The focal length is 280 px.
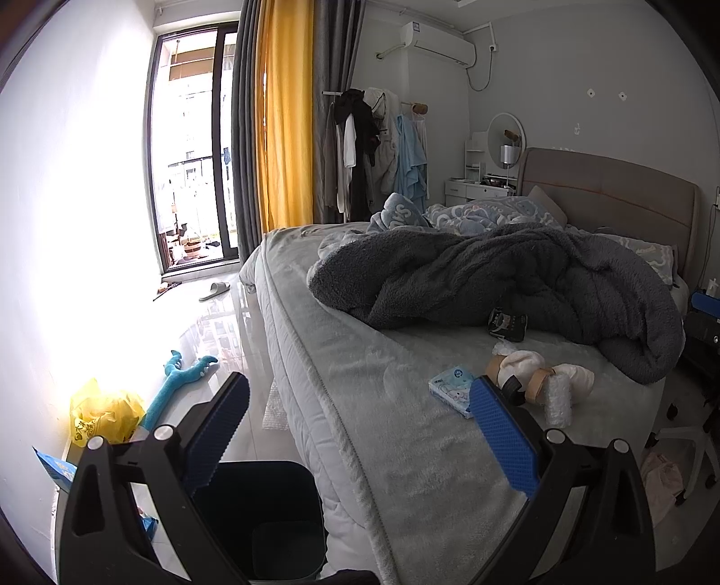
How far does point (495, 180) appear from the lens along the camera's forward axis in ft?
6.909

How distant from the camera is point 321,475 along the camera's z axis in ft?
0.968

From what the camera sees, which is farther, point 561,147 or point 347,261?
point 561,147

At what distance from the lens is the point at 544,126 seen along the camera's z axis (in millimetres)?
1579

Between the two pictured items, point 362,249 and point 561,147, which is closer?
point 362,249

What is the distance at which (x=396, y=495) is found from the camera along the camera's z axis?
0.688 ft

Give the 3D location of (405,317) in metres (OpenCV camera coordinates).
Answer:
(0.080, 0.033, 0.467)

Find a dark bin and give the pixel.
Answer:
[261,518]

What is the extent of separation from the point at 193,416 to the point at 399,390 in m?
0.293

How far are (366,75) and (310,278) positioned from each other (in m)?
2.279

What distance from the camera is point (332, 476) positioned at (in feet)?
0.875

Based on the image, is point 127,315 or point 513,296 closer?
point 513,296

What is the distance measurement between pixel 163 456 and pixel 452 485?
24.8cm

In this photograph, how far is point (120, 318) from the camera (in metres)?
1.087

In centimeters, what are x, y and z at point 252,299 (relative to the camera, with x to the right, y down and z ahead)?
(-65.2, 0.2, 163.0)

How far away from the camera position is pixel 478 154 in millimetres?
2292

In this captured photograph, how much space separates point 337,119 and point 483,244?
1656 mm

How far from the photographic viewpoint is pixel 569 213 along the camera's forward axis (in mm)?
1457
